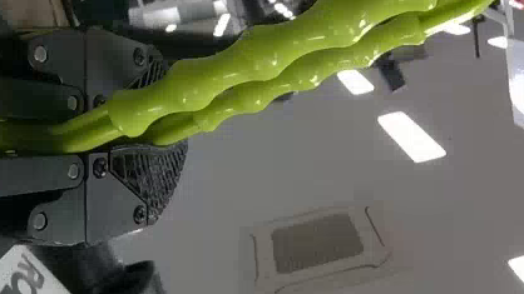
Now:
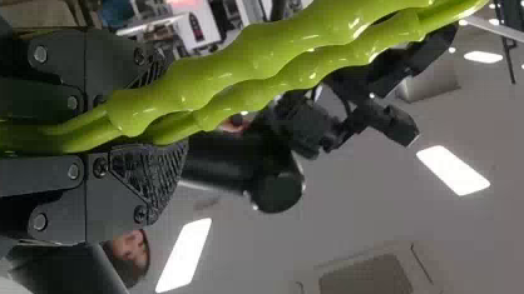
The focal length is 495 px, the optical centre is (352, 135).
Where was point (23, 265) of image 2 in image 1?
out of view
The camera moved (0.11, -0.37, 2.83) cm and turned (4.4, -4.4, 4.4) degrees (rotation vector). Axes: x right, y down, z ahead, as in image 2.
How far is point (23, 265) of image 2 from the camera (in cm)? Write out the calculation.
In image 1: out of view, so can't triangulate
Depth ≈ 43.2 cm
